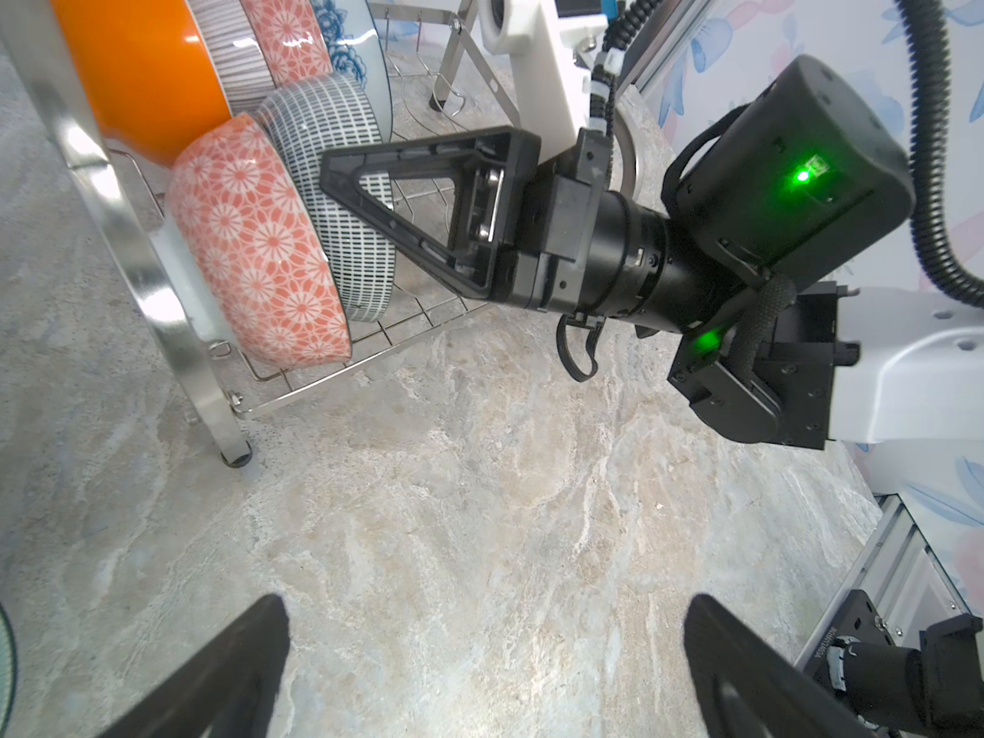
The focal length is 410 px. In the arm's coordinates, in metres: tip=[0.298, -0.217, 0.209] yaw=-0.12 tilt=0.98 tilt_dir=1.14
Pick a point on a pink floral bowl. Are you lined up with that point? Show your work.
Pink floral bowl: pixel (236, 206)
Where the gripper would land if lowered vertically: (356, 601)
Error right in the image ≈ -0.084 m
Error up in the image ≈ 0.131 m
Image right, in the arm's axes = (cos(yaw), sin(yaw)) = (cos(-0.12), sin(-0.12)) = (0.993, -0.120)
Image up, in the arm's axes = (-sin(yaw), cos(yaw)) = (0.120, 0.993)
Move = error right × image right + error up × image up = -0.084 × (0.993, -0.120) + 0.131 × (0.120, 0.993) = (-0.068, 0.140) m
Target = tip + move = (0.298, -0.217) + (-0.068, 0.140) = (0.230, -0.077) m
Distance to move = √((-0.068)² + 0.140²) = 0.156 m
Lined up (within 0.02 m)? 0.156 ≥ 0.02, so no
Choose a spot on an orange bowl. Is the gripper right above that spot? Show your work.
Orange bowl: pixel (138, 44)
Where the gripper would land if lowered vertically: (356, 601)
Error right in the image ≈ -0.140 m
Error up in the image ≈ 0.209 m
Image right, in the arm's axes = (cos(yaw), sin(yaw)) = (cos(-0.12), sin(-0.12)) = (0.993, -0.120)
Image up, in the arm's axes = (-sin(yaw), cos(yaw)) = (0.120, 0.993)
Move = error right × image right + error up × image up = -0.140 × (0.993, -0.120) + 0.209 × (0.120, 0.993) = (-0.114, 0.224) m
Target = tip + move = (0.298, -0.217) + (-0.114, 0.224) = (0.184, 0.007) m
Distance to move = √((-0.114)² + 0.224²) = 0.251 m
Lined up (within 0.02 m)? 0.251 ≥ 0.02, so no
